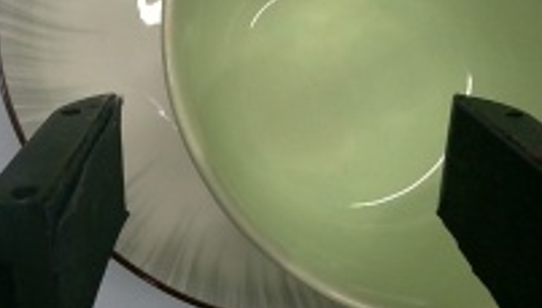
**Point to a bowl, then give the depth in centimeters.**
(411, 39), 19.9 centimetres

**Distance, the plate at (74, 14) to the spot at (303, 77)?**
approx. 7.6 centimetres

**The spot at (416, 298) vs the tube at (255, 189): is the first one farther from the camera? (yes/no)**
not visible

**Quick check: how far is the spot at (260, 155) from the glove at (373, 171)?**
not in the image

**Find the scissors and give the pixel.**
not visible

